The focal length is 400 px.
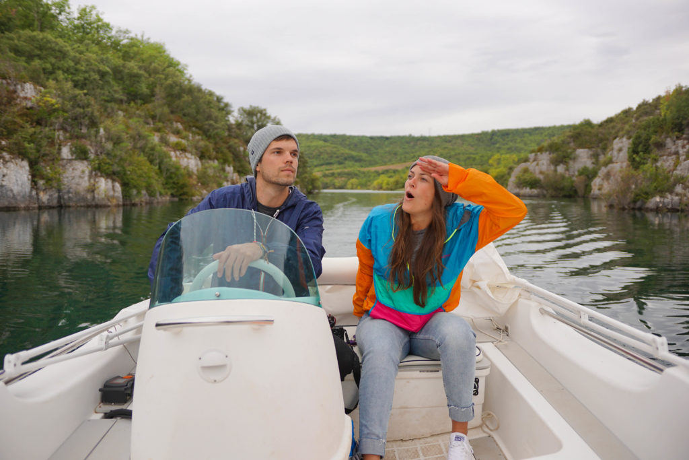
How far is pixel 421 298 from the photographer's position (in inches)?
75.0

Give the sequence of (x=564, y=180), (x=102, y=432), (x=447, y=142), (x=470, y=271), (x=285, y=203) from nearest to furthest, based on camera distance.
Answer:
(x=102, y=432)
(x=285, y=203)
(x=470, y=271)
(x=564, y=180)
(x=447, y=142)

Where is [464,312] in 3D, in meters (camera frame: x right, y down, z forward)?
(0.80, 0.55, 2.70)

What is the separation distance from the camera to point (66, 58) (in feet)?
95.5

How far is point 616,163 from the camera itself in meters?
40.3

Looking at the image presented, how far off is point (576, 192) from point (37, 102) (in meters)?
52.2

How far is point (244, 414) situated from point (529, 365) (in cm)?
172

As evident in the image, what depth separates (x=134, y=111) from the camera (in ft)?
125

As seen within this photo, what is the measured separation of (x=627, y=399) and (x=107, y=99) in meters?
41.3

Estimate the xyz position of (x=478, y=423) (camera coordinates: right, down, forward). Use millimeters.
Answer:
(667, 959, 2004)

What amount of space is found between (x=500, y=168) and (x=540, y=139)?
16814mm

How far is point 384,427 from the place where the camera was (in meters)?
1.56

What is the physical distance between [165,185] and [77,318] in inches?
1168

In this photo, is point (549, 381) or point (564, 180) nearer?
point (549, 381)

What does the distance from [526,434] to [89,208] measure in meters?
26.5

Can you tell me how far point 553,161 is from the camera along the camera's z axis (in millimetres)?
54938

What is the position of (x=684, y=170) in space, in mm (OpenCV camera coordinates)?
(20373, -3587, 24172)

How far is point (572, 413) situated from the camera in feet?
5.60

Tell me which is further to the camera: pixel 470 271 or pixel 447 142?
pixel 447 142

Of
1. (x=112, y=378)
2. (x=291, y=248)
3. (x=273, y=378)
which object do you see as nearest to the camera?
(x=273, y=378)

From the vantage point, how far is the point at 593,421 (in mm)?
1649

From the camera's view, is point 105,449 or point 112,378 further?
point 112,378

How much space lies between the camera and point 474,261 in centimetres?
275
